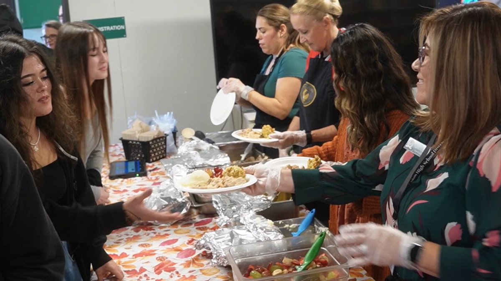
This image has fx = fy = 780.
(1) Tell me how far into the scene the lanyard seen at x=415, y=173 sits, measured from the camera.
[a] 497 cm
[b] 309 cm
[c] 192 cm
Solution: [c] 192 cm
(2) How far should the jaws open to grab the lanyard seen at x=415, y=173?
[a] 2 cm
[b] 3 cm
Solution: [a] 2 cm
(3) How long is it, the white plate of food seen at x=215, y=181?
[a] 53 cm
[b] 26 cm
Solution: [b] 26 cm
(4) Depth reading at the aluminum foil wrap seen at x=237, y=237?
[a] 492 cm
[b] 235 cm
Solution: [b] 235 cm
